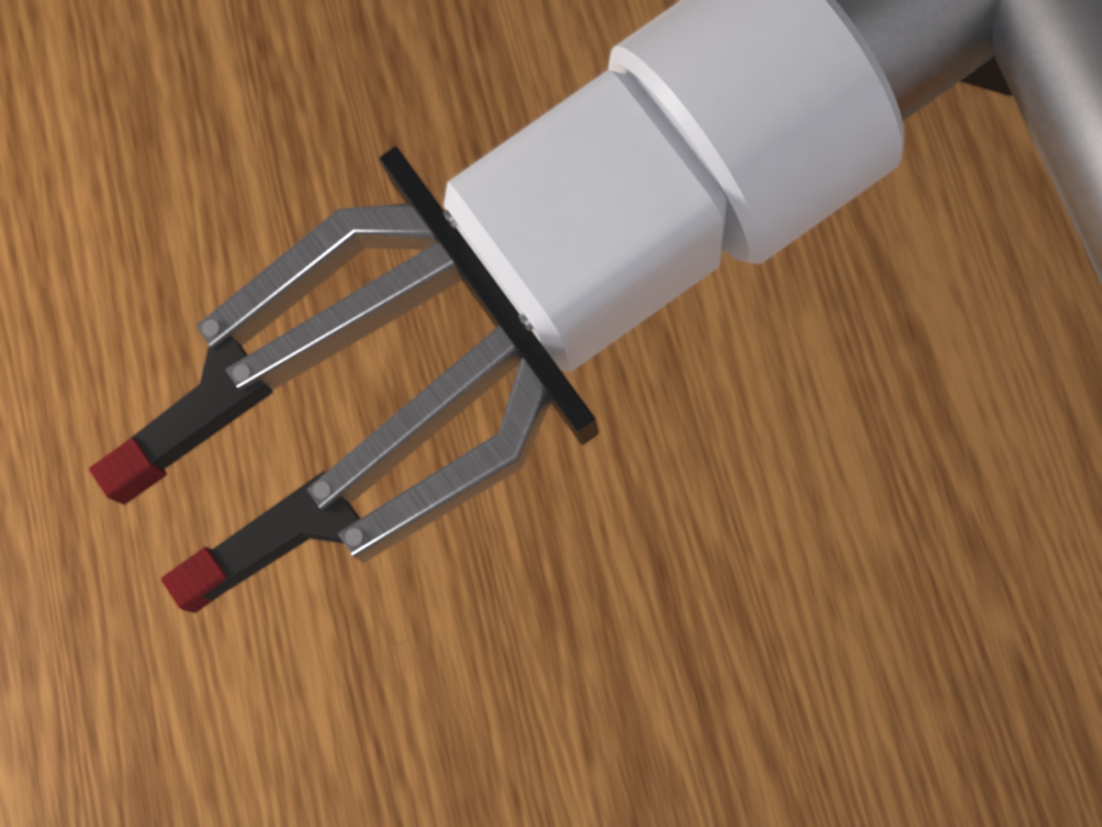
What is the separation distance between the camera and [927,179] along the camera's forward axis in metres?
0.746

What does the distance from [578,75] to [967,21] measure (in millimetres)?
331

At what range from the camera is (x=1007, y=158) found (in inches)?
29.50

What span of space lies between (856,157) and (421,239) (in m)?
0.116

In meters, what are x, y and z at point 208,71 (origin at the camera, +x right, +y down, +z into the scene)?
(-0.151, -0.151, 0.764)

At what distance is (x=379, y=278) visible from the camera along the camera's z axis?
45.8 cm

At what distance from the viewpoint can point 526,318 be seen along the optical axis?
0.438 metres

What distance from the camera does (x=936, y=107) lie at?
757 mm

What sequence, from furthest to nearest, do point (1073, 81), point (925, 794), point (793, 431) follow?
point (793, 431), point (925, 794), point (1073, 81)

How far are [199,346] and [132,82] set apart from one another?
13.0 cm

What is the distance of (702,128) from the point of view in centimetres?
43.2

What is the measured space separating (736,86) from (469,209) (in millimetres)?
74

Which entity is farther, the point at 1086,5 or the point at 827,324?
the point at 827,324

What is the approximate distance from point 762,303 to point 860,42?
29.7 cm

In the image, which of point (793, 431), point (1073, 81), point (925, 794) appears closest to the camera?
point (1073, 81)

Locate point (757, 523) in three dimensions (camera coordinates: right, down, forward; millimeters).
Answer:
(83, 44, 698)

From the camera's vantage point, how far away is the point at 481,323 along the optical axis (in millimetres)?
726

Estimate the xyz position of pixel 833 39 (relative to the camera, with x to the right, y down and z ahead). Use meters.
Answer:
(0.071, -0.094, 0.434)

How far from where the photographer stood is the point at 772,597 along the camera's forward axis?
27.08 inches

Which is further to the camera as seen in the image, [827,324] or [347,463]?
[827,324]

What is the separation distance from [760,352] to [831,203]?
0.267 m

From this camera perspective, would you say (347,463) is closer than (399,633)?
Yes

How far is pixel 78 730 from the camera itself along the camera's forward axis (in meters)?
0.672
